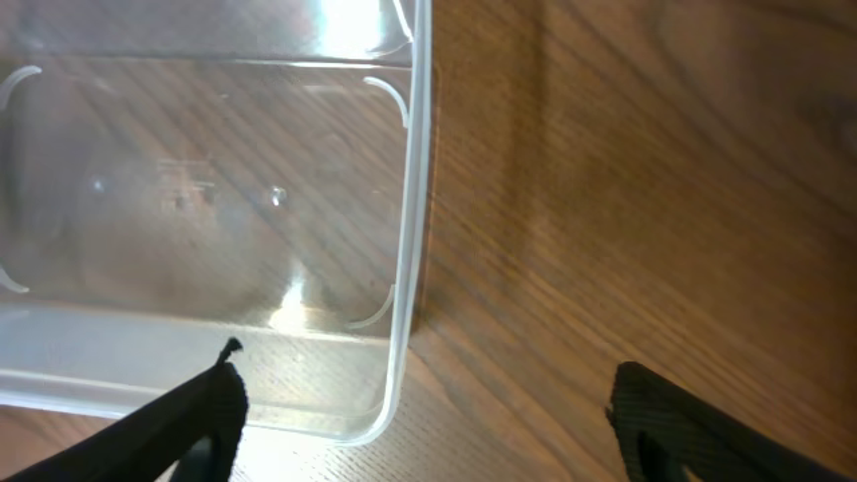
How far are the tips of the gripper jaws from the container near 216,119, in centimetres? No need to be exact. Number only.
24
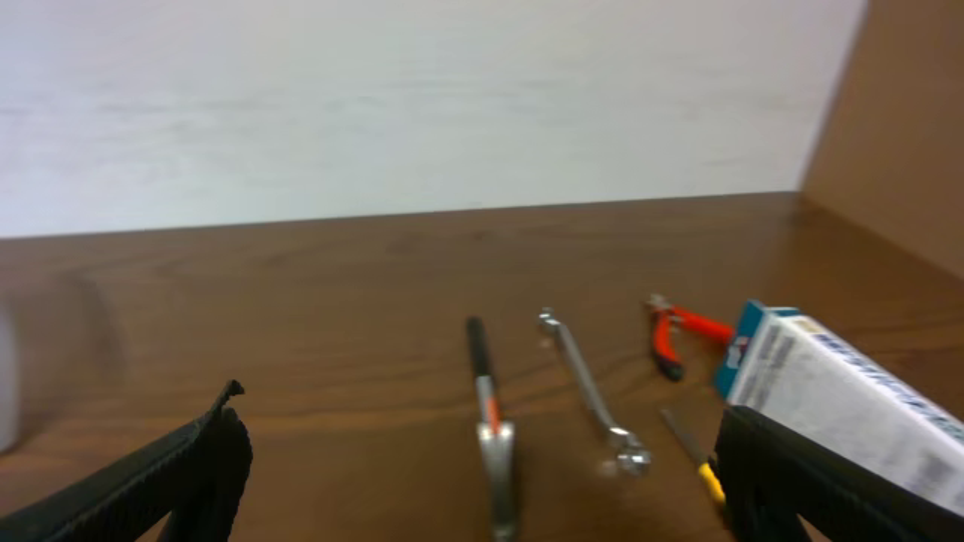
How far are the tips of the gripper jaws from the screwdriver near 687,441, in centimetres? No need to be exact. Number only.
26
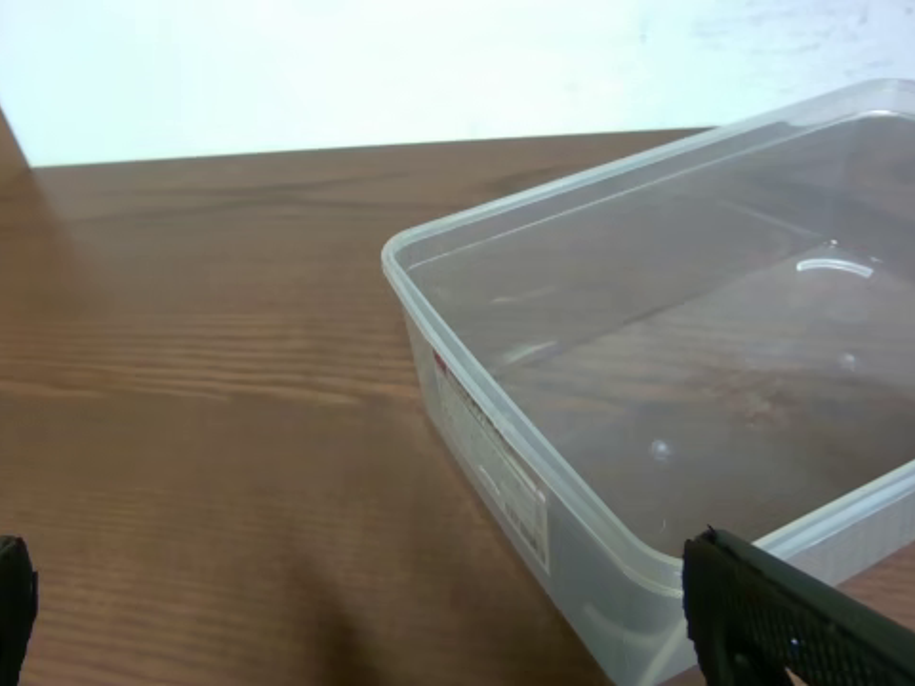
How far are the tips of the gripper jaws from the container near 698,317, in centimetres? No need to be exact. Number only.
32
